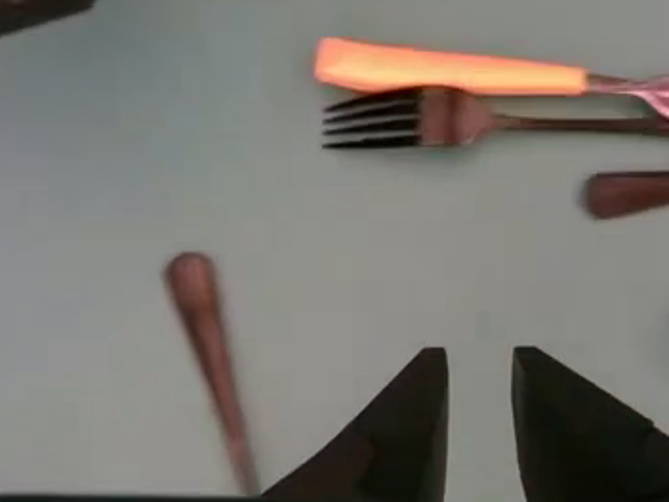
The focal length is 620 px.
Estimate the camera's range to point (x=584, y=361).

That's 23.2 centimetres.

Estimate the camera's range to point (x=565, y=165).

That's 24.7 centimetres.

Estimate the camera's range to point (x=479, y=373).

That's 23.7 centimetres.

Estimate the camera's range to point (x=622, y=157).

That's 24.4 centimetres.

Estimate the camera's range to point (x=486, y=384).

That's 23.6 centimetres.

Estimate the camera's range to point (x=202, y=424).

That's 25.0 centimetres.

